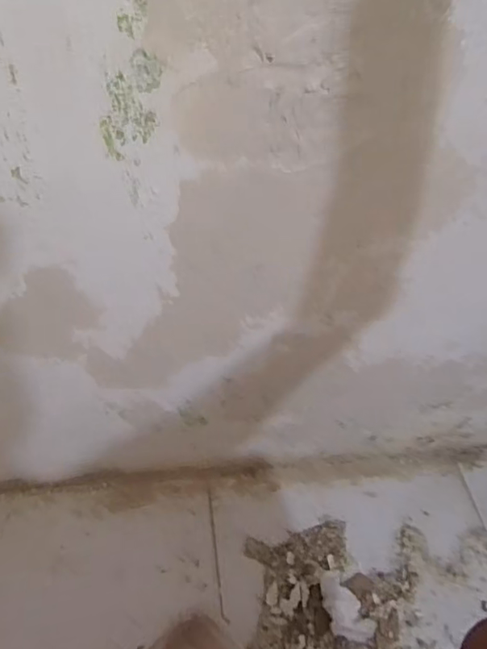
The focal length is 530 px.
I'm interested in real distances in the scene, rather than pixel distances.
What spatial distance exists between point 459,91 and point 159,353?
38.1 centimetres

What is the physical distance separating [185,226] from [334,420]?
419 millimetres

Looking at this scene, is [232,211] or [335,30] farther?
[232,211]

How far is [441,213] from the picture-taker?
0.459m

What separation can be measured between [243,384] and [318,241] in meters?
0.238

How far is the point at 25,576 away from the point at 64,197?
1.837 ft

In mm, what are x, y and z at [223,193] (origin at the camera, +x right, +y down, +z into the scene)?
(-16, -105, 410)

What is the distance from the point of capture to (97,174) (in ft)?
1.245

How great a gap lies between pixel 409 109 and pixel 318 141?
2.68 inches

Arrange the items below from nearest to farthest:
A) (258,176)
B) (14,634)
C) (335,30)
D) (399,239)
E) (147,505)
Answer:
(335,30)
(258,176)
(399,239)
(14,634)
(147,505)

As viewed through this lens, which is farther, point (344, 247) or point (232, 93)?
point (344, 247)

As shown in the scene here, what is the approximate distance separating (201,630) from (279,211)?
535 millimetres

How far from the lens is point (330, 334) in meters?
0.589

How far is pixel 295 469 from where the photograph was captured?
861 millimetres

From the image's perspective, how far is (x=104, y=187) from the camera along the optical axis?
1.278 ft

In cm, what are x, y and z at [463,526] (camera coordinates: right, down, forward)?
(32.5, 29.4, 83.3)

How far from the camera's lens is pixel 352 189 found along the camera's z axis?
42.9 cm

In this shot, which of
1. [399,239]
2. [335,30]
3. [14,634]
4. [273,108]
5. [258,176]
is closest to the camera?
[335,30]

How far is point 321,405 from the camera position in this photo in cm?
72.2

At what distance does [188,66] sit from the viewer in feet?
1.061

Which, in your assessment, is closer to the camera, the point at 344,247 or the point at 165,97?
the point at 165,97

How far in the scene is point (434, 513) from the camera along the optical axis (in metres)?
0.831

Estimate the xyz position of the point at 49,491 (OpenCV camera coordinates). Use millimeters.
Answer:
(-282, 238, 796)
